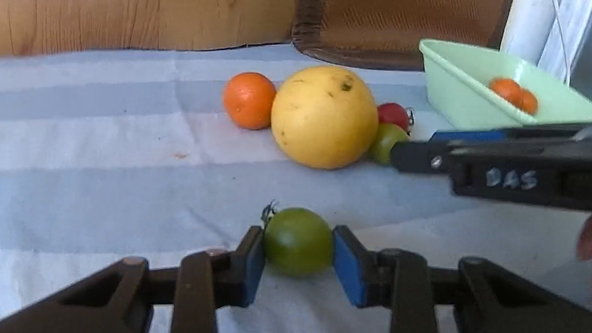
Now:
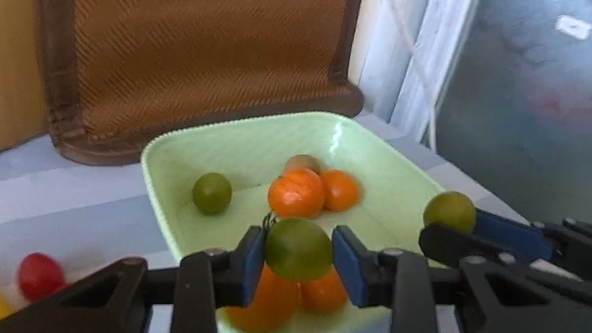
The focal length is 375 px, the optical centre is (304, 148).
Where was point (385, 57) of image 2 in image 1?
[527, 41]
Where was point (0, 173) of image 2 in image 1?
[257, 57]
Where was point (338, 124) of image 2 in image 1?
[520, 63]
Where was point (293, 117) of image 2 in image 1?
[495, 52]
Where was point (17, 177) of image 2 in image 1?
[277, 61]
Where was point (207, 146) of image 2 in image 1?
[448, 55]
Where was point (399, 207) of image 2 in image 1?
[562, 117]
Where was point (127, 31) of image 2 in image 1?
out of view
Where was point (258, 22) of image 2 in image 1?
out of view
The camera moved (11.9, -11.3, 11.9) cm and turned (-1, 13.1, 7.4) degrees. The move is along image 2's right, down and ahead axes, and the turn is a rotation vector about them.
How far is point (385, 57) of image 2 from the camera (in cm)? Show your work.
In image 1: (527, 41)
Lens distortion: too large to triangulate
Estimated depth ≈ 53.2 cm
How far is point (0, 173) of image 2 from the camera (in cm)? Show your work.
In image 1: (257, 57)
Lens distortion: too large to triangulate
Estimated depth ≈ 25.0 cm
